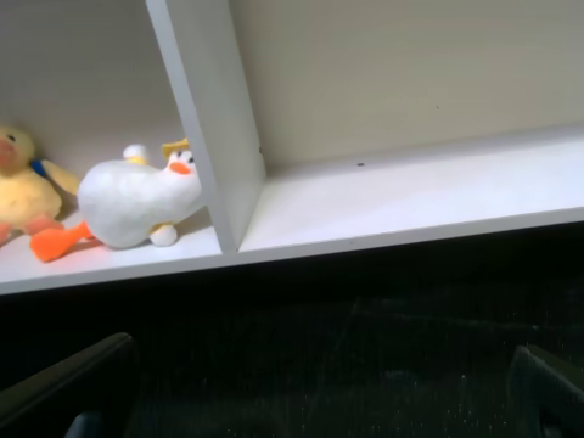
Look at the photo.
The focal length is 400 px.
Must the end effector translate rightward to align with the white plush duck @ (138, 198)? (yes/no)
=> No.
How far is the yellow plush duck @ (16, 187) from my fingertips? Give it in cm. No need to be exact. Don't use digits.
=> Forty-four centimetres.
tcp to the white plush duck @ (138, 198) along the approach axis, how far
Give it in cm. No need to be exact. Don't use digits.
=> Twenty-two centimetres.
